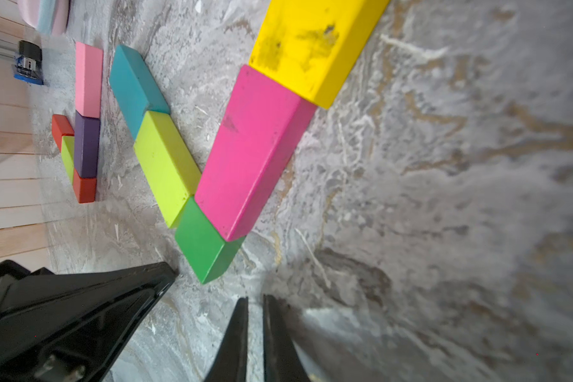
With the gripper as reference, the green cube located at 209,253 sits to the left.
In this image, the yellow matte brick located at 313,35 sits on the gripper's right.
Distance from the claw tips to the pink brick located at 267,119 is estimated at 7.6 centimeters.
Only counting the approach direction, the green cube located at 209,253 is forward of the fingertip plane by 1.4 centimeters.
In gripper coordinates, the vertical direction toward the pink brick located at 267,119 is up.
